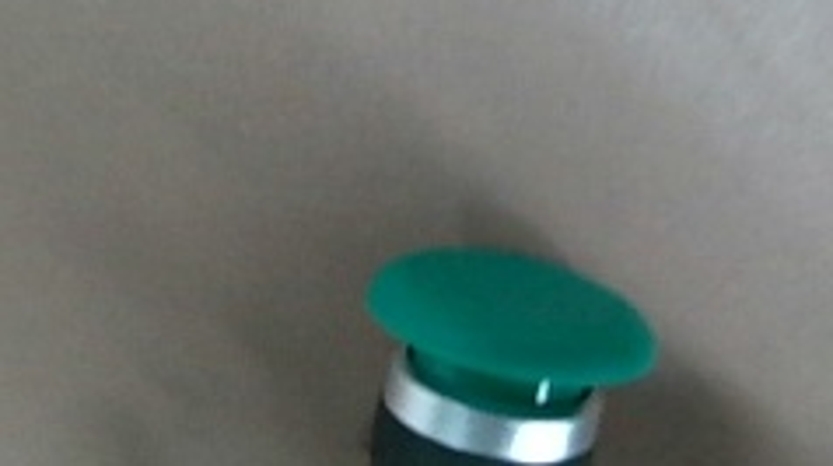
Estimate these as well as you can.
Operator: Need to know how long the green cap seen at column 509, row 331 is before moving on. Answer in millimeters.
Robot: roughly 38 mm
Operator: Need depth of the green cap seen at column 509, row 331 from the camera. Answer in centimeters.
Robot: roughly 17 cm
